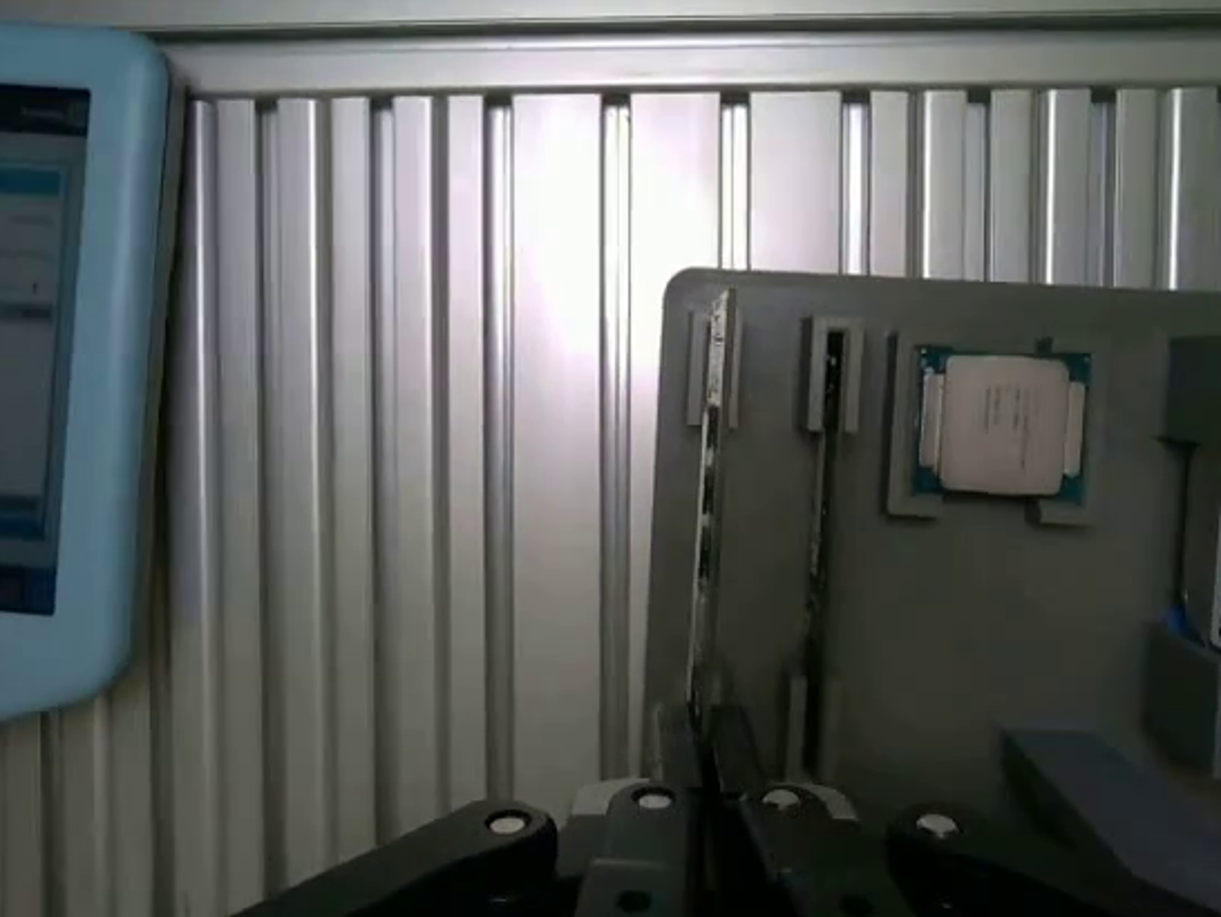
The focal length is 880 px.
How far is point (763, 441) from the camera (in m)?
0.282
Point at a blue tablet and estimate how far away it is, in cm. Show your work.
Location: (45, 148)
Edge pixels: (48, 27), (48, 705)
Span in the image = 705 - 27 = 678 px
True span ~ 20.9 cm
Depth = focal length * true span / span in the image = 880 * 20.9 / 678 = 27.1 cm
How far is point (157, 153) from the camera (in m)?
0.272
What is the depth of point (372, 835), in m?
0.301
